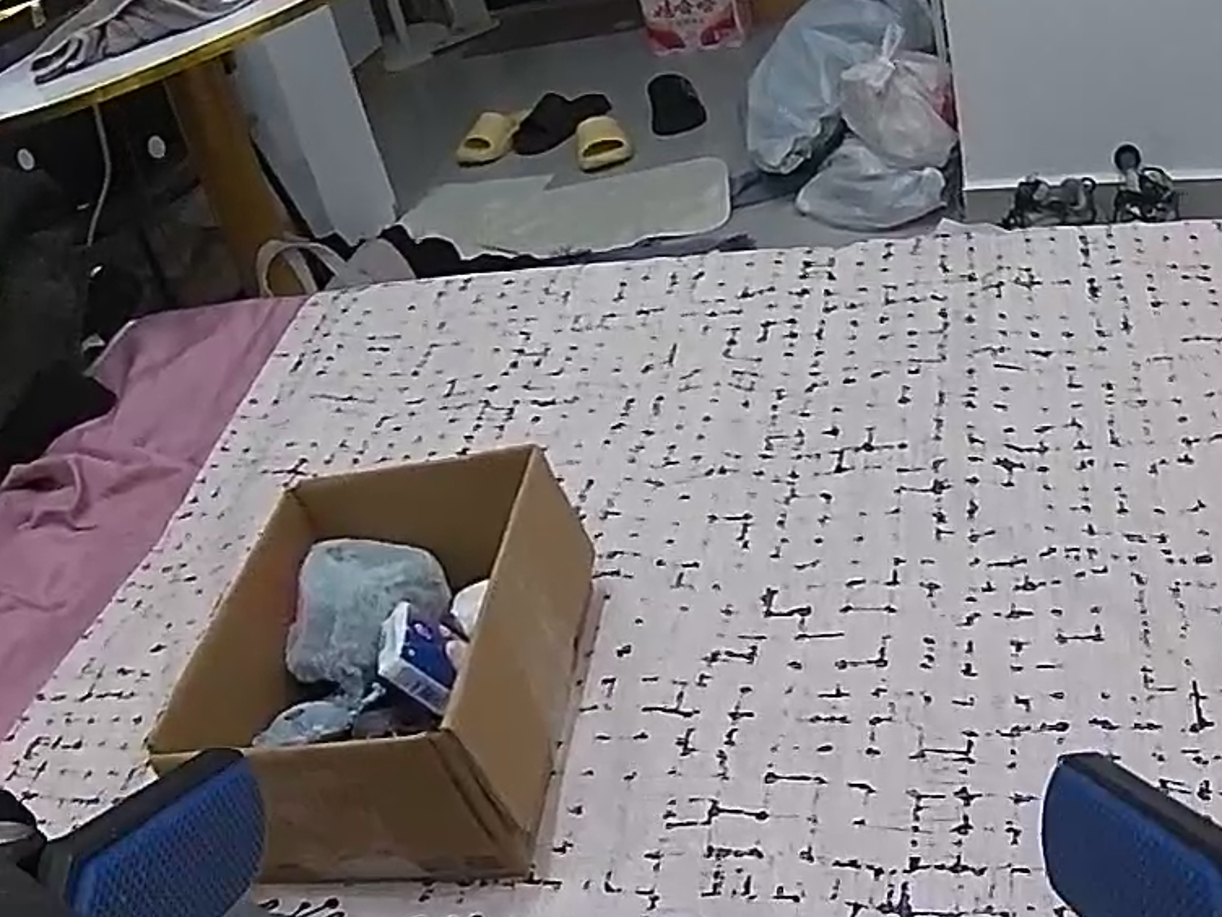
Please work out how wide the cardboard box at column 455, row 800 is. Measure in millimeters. 187 mm
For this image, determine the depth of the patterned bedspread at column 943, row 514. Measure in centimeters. 65.0 cm
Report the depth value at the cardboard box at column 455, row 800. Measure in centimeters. 46.6 cm
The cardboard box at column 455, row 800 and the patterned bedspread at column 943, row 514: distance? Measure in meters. 0.319 m
